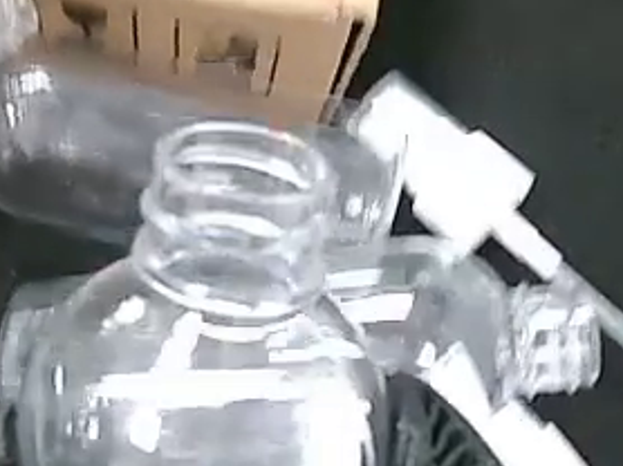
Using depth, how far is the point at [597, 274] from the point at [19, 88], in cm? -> 13.8 cm
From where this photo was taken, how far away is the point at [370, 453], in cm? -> 11.9 cm
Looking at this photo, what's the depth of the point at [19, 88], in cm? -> 20.4 cm
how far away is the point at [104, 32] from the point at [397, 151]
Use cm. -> 6.8 cm
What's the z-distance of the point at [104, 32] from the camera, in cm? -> 21.6 cm
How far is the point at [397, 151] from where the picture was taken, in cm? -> 22.4 cm
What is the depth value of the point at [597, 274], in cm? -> 24.6 cm
